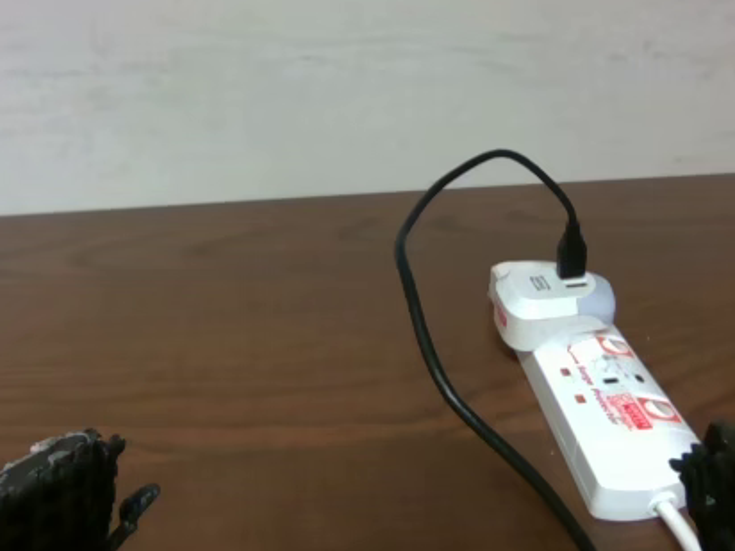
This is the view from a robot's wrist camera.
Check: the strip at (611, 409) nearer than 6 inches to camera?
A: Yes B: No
B
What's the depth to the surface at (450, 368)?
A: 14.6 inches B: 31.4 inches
A
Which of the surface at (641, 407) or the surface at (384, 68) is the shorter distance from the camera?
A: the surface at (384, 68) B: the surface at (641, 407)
B
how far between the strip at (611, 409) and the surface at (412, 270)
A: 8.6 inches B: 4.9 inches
A
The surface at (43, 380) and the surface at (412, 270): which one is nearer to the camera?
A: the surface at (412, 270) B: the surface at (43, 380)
B
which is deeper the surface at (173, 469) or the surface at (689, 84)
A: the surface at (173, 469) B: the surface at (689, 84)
B
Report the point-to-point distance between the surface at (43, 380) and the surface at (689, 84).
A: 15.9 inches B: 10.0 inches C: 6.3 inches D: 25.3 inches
D
